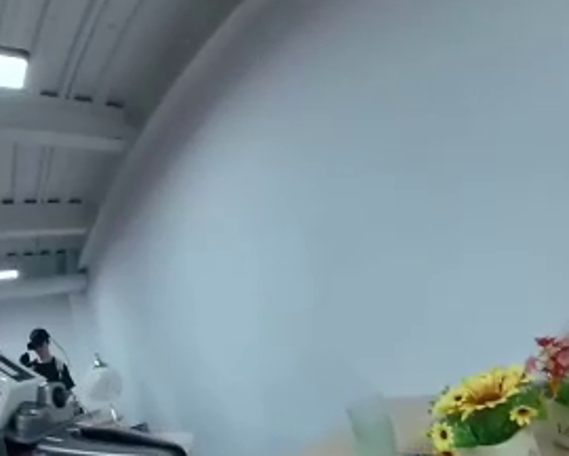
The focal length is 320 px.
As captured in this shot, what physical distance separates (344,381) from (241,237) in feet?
2.716

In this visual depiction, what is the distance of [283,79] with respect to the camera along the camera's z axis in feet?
4.972

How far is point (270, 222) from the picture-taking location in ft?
4.751

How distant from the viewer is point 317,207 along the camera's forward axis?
125.4 cm

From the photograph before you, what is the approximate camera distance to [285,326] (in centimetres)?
132.3

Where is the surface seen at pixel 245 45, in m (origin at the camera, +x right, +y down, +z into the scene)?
(-0.267, -0.996, 1.824)

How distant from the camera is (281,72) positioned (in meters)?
1.535

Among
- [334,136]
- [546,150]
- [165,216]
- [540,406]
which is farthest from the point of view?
[165,216]

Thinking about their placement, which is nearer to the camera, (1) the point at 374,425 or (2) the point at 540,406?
(2) the point at 540,406

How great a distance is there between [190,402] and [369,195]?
5.793ft

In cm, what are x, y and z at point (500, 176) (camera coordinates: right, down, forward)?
(56.2, -17.0, 74.2)

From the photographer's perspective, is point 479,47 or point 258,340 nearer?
point 479,47

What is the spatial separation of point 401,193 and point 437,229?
0.577 ft

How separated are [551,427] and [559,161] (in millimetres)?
668

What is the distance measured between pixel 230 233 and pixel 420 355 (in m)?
1.108

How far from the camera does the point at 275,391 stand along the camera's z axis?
135.9 centimetres

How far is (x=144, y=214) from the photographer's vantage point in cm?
260.8

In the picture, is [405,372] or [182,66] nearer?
[405,372]

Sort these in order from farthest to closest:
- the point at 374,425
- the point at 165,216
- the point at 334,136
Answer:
the point at 165,216 → the point at 334,136 → the point at 374,425

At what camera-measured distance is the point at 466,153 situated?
0.827 meters

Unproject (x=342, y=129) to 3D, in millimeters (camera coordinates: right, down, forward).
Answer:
(196, -367, 1205)

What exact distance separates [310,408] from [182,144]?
1778 mm

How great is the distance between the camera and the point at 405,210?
3.149ft
